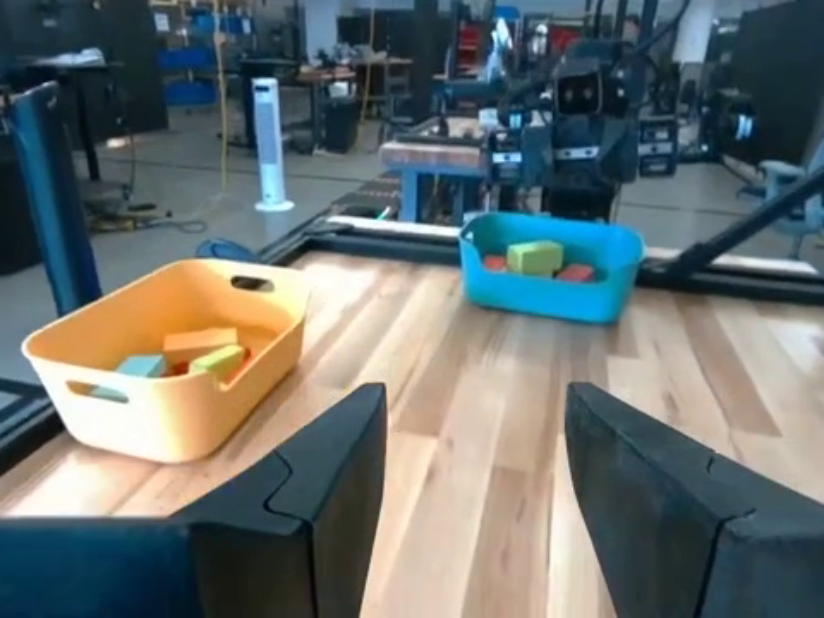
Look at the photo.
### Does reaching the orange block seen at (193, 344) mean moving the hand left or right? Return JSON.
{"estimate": "left"}

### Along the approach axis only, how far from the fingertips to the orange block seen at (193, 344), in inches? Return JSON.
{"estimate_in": 14}

